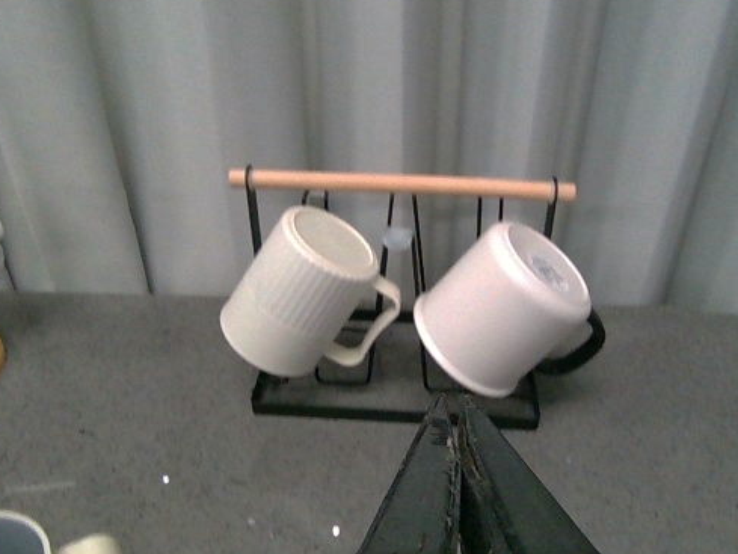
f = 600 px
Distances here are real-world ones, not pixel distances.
Give an estimate of the distance between the spot at 221,467 and the spot at 527,165. Reply in plain English.
The 3D distance between the spot at 221,467 and the spot at 527,165 comes to 357 millimetres.
What's the distance to the spot at 498,360 from the camera position? Reply in plain English.
The z-distance from the camera to the spot at 498,360 is 390 millimetres.
Are the camera and the spot at 628,432 separated by more than 1000 millimetres?
No.
From the camera, how far is the spot at 432,11? Reply in plain English.
The scene depth at the spot at 432,11 is 493 millimetres.
